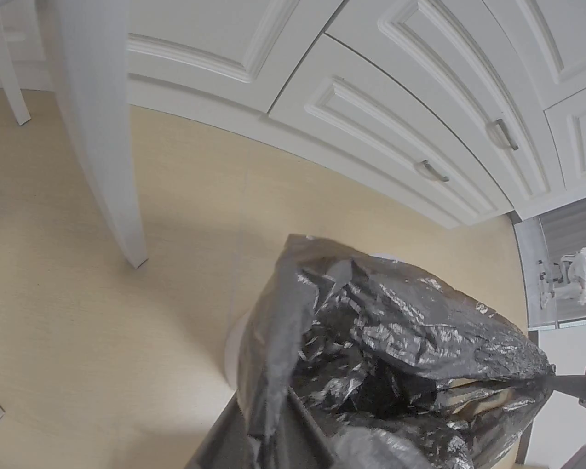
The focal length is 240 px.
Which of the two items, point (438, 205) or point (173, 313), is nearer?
point (173, 313)

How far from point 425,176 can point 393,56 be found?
338 mm

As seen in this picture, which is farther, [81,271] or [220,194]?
[220,194]

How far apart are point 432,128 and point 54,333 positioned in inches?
28.25

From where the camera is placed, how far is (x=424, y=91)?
13.63 inches

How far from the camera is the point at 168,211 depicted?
14.09 inches

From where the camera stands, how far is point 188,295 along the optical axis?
332 mm

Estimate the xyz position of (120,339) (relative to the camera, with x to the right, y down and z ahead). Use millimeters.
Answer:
(-240, 143, 259)

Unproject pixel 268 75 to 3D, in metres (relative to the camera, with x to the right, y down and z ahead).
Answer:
(-0.032, -0.254, 0.343)

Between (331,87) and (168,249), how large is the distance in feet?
1.22

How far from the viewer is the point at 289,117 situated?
426mm

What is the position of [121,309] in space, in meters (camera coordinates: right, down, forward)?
(-0.242, 0.103, 0.274)

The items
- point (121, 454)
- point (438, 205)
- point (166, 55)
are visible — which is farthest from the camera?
point (438, 205)

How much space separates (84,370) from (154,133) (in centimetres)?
41.4

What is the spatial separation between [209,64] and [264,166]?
0.727 ft

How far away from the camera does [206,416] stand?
0.28 meters

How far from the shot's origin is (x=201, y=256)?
363mm

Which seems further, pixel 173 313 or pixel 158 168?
pixel 158 168

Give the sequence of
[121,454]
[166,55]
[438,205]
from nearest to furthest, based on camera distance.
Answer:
[121,454], [166,55], [438,205]

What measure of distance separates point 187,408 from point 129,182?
0.32 metres

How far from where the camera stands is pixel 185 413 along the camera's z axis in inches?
10.42

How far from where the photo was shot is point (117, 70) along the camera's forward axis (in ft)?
0.22

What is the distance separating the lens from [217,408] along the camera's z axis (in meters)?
0.29
